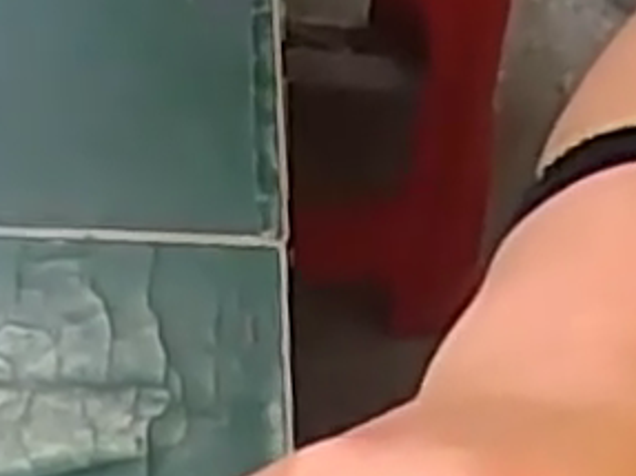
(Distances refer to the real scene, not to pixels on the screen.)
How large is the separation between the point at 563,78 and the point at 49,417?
1.259m

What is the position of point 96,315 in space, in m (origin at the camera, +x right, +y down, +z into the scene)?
(-0.047, 0.016, 0.323)

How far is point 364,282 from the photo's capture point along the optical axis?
1.229 meters

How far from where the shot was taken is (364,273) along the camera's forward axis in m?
1.227

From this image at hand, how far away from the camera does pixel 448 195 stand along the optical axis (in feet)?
3.922

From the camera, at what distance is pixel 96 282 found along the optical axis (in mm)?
328

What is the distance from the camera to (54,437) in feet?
1.004

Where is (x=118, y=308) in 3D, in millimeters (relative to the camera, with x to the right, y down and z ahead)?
(-43, 15, 326)

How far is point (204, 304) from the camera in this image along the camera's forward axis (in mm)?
336

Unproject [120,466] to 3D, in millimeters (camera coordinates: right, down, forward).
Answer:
(-40, 46, 306)

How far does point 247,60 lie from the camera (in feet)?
1.305

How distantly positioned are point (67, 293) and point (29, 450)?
38 mm

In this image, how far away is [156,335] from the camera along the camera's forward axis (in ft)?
1.062

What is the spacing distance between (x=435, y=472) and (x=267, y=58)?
212 millimetres

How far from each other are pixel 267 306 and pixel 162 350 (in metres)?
0.030

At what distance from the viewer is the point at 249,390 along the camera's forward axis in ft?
1.061
